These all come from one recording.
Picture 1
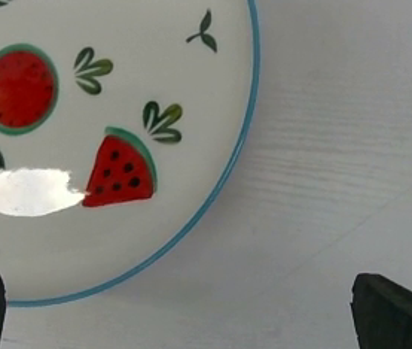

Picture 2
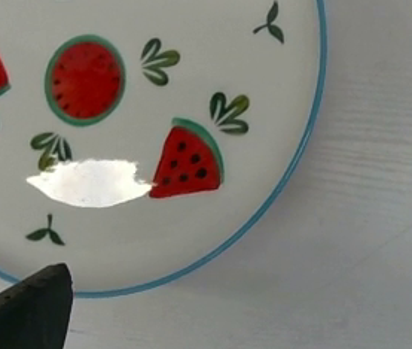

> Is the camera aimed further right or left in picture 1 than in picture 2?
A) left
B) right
B
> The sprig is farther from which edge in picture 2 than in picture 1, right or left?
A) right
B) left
B
